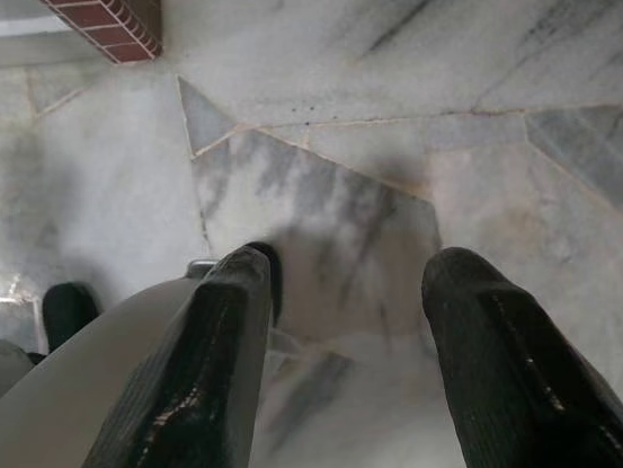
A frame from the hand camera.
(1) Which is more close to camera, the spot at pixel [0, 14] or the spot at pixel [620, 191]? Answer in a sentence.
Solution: Measured from the camera, the closer of the spot at pixel [0, 14] and the spot at pixel [620, 191] is the spot at pixel [0, 14].
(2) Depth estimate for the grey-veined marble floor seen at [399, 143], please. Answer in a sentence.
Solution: The z-distance from the camera to the grey-veined marble floor seen at [399, 143] is 636 mm.
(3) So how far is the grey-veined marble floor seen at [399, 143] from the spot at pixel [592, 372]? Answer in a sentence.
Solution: The vector from the grey-veined marble floor seen at [399, 143] to the spot at pixel [592, 372] has a length of 599 mm.
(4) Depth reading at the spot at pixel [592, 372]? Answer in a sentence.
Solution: The picture puts the spot at pixel [592, 372] at a depth of 60 mm.
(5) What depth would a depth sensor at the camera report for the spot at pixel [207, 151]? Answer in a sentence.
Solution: The depth of the spot at pixel [207, 151] is 639 mm.
